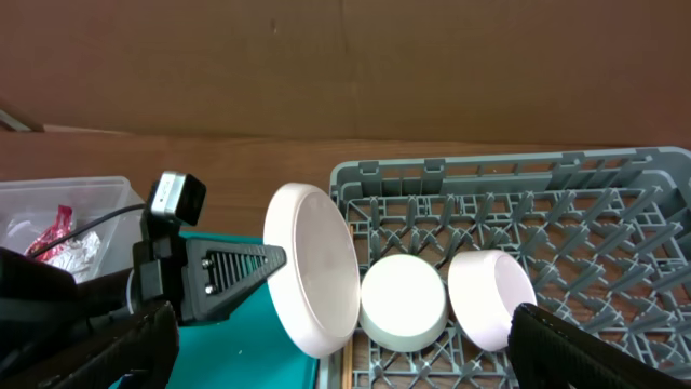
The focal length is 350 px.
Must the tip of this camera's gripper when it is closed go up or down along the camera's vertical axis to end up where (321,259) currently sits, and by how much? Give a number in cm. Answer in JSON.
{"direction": "down", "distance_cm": 3.1}

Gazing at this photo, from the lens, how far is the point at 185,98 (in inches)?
26.11

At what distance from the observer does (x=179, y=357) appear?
1.614 feet

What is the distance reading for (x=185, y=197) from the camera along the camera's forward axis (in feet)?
1.00

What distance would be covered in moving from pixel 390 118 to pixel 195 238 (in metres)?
0.43

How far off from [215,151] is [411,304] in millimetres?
507

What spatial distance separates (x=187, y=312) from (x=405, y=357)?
293 mm

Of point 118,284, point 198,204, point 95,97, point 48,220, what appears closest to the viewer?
point 118,284

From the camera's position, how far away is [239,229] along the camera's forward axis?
0.60 metres

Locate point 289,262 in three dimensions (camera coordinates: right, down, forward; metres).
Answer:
(-0.044, 0.059, 0.296)

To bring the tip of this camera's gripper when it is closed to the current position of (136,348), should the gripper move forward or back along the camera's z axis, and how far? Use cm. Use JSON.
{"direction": "back", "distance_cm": 1.8}

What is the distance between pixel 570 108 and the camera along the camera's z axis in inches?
21.67

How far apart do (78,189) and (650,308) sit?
2.806ft

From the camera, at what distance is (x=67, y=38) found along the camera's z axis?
585 mm

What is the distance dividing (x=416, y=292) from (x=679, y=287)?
1.190 feet

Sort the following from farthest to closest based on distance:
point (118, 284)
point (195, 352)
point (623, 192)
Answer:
1. point (623, 192)
2. point (195, 352)
3. point (118, 284)

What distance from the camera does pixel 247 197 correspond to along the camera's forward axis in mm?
639

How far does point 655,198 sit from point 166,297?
62.8cm

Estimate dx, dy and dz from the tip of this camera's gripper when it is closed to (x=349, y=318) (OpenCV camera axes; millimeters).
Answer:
(7, 95, 267)

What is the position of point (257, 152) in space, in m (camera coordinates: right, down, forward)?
(-0.169, -0.079, 0.696)

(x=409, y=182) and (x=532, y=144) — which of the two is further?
(x=532, y=144)

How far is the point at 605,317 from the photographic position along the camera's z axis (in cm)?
43.9

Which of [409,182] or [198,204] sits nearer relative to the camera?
[198,204]

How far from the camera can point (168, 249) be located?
0.27 metres

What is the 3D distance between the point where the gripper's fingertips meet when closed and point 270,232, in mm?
220

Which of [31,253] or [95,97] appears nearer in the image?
[31,253]

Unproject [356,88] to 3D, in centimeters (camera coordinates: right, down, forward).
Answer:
(2.4, -17.4, 58.2)
